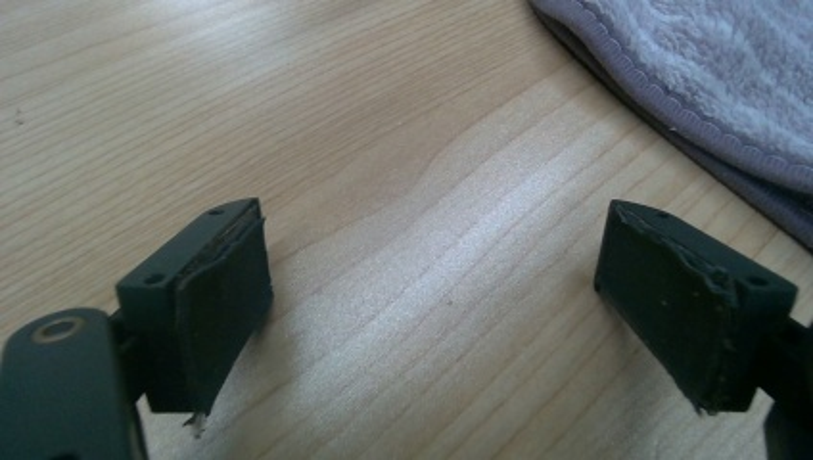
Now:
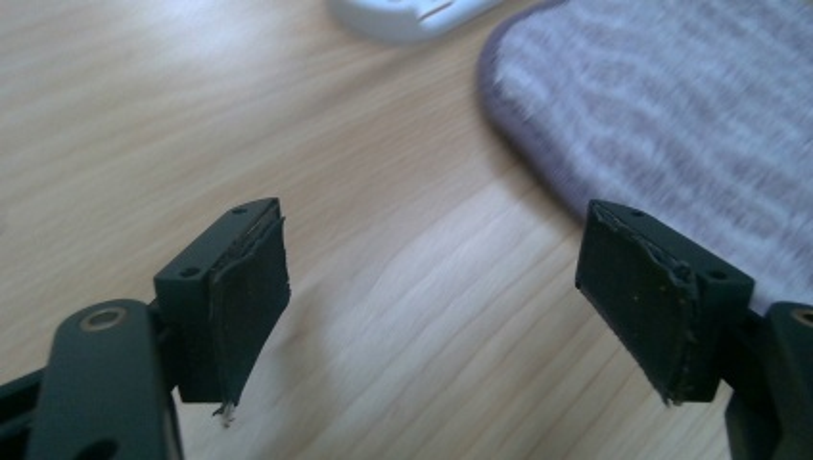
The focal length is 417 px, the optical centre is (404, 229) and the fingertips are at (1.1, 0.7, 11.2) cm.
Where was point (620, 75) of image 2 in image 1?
out of view
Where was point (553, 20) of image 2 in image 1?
out of view
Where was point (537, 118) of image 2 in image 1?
[594, 3]
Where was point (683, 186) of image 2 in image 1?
[765, 70]
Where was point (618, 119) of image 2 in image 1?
[686, 5]
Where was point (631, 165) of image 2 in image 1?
[704, 50]
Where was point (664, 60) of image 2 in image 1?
out of view
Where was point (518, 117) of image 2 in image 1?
[575, 4]
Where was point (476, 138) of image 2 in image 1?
[525, 35]
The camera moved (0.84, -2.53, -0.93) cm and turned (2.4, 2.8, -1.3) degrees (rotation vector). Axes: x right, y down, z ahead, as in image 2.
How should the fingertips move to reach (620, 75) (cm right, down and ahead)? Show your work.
Same point in image 1: out of view, so can't triangulate
Depth ≈ 15.9 cm
Right of the camera = (x - centre x) · depth / focal length = (620 - 404) · 15.9 / 417 = 8.2 cm
Down from the camera = (y - centre y) · depth / focal length = (75 - 229) · 15.9 / 417 = -5.9 cm
From the fingertips = (right, down, depth) - fingertips = (8.2, -5.9, 15.9) - (1.1, 0.7, 11.2) = (7.1, -6.6, 4.7) cm
Between the fingers? no
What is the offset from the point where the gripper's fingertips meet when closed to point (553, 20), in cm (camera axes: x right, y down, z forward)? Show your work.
Same point in image 1: out of view, so can't triangulate
Depth ≈ 16.7 cm
Right of the camera = (x - centre x) · depth / focal length = (553 - 404) · 16.7 / 417 = 6.0 cm
Down from the camera = (y - centre y) · depth / focal length = (20 - 229) · 16.7 / 417 = -8.4 cm
From the fingertips = (right, down, depth) - fingertips = (6.0, -8.4, 16.7) - (1.1, 0.7, 11.2) = (4.9, -9.1, 5.5) cm
Between the fingers? no
